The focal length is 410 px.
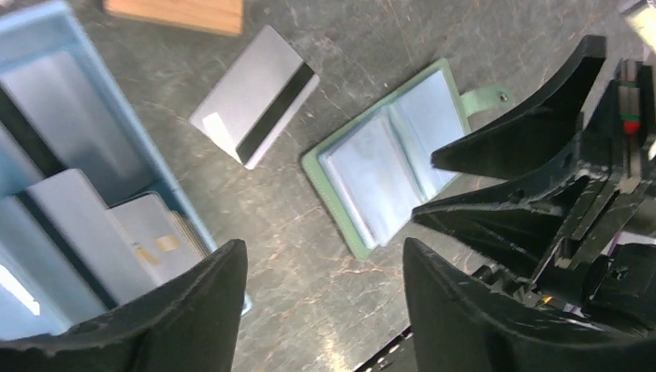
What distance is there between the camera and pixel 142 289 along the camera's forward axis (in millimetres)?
220

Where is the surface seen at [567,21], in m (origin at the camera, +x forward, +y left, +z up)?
(0.429, -0.254, 0.174)

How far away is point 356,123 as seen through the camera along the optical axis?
31.9cm

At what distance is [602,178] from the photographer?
0.163m

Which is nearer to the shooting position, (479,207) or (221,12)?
(479,207)

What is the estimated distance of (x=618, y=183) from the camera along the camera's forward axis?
0.162 meters

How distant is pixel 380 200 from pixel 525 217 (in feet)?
0.418

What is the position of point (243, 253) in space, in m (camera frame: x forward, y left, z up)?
(0.136, 0.028, -0.023)

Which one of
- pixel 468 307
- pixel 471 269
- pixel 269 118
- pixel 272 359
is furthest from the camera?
pixel 471 269

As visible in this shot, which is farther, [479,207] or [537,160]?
[537,160]

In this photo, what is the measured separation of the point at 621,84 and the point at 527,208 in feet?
0.225

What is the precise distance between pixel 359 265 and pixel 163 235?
7.26 inches

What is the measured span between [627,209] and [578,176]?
0.036 m

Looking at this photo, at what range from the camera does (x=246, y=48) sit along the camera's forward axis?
10.64 inches

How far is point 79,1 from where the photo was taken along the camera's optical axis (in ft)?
0.730

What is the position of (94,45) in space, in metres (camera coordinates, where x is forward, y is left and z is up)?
(0.229, 0.132, 0.079)

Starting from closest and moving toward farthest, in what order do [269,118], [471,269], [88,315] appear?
[88,315] → [269,118] → [471,269]

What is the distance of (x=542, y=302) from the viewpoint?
1.558ft

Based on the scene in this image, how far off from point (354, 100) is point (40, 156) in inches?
8.20

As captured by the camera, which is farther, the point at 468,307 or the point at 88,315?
the point at 88,315

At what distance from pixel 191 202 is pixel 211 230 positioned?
24 mm

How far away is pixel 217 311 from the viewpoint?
4.10 inches

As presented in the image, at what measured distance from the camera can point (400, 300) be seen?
373 millimetres
